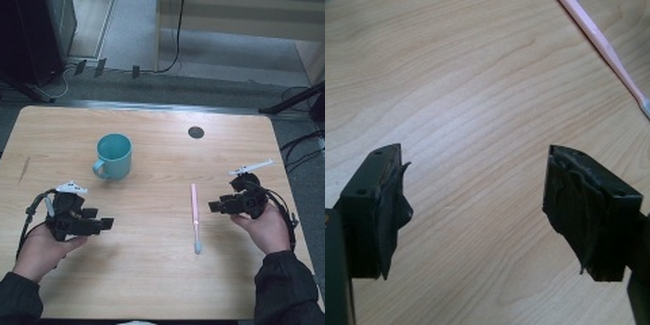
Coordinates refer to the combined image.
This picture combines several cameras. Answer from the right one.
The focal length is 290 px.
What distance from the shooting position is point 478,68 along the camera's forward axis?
20.8 centimetres

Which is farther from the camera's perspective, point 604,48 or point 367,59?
point 604,48

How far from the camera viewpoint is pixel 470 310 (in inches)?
5.95

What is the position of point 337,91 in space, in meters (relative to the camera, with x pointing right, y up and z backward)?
(-0.085, 0.041, -0.157)

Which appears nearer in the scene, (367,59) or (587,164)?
(587,164)

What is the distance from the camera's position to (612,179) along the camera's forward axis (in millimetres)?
84

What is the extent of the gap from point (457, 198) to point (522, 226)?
4.4 cm

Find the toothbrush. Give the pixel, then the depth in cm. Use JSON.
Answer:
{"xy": [618, 64], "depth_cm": 28.2}

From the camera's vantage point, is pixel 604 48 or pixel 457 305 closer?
pixel 457 305

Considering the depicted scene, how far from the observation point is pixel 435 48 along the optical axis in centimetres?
19.8

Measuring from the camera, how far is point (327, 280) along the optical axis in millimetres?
50

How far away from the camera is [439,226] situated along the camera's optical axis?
158 millimetres

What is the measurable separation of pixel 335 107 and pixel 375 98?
0.024 meters

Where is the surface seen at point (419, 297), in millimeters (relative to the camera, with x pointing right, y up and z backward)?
(-34, -67, -142)

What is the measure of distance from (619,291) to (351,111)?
0.197 meters

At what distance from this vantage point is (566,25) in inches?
10.63

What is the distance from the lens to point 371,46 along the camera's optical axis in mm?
176

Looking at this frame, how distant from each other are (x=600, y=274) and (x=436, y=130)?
0.122 metres
